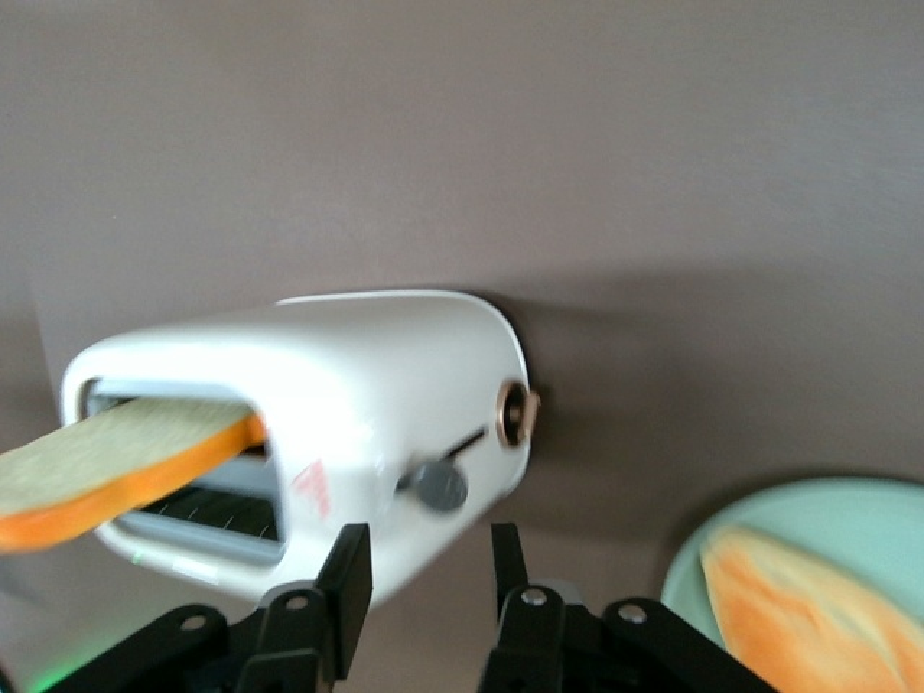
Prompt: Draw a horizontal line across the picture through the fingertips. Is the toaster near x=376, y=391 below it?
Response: No.

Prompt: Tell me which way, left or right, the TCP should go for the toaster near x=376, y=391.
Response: Left.

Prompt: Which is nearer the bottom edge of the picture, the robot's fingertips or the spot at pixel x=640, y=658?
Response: The spot at pixel x=640, y=658.

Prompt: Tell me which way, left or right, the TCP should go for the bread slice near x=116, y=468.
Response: Left.

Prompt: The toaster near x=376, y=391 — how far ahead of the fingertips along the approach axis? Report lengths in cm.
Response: 7.3 centimetres.

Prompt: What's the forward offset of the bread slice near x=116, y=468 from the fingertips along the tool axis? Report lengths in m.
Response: 0.066 metres.

